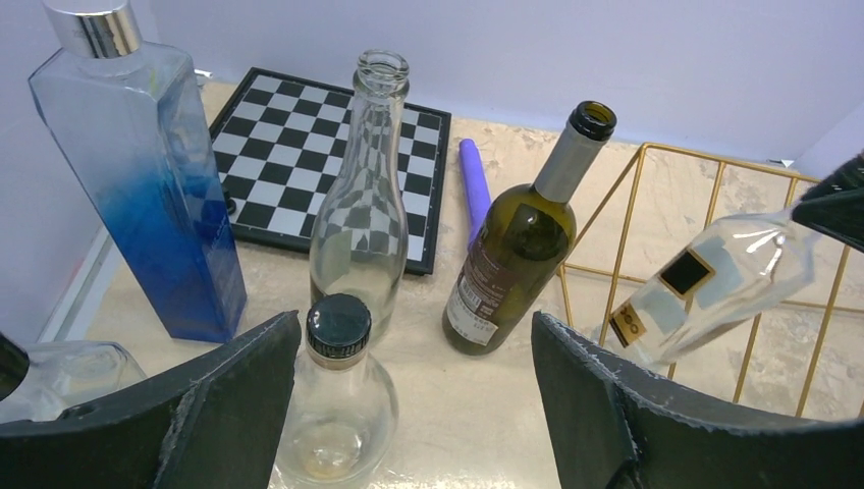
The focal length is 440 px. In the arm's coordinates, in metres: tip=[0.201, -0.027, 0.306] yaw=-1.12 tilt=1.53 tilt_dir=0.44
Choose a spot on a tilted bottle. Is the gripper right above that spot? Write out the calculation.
Tilted bottle: at (713, 280)
Going straight down, the gripper lands at: (373, 447)
Gap right in the picture ≈ 0.241 m
Gap up in the picture ≈ 0.112 m
Picture right, in the arm's axes = (cos(yaw), sin(yaw)) = (cos(-1.12), sin(-1.12)) = (0.436, -0.900)
Picture up, in the arm's axes = (-sin(yaw), cos(yaw)) = (0.900, 0.436)
Move = gap right × picture right + gap up × picture up = 0.241 × (0.436, -0.900) + 0.112 × (0.900, 0.436) = (0.206, -0.168) m
Target = tip + move = (0.201, -0.027) + (0.206, -0.168) = (0.407, -0.195) m
Distance to move = √(0.206² + (-0.168)²) = 0.266 m
Lined up (within 0.02 m)? 0.266 ≥ 0.02, so no
